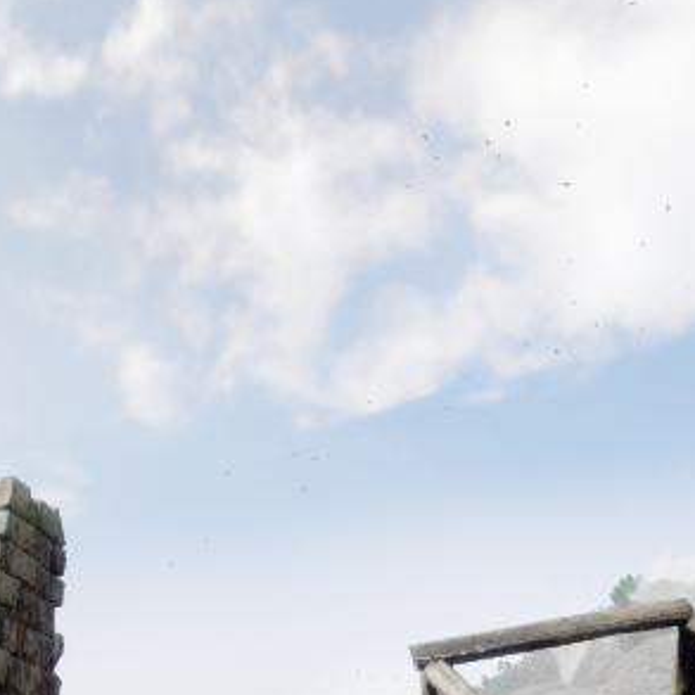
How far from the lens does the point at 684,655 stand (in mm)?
15624

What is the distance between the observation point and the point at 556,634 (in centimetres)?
1494

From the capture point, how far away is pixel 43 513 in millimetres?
10409

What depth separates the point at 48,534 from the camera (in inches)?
417

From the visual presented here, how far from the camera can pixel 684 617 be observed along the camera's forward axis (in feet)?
50.2
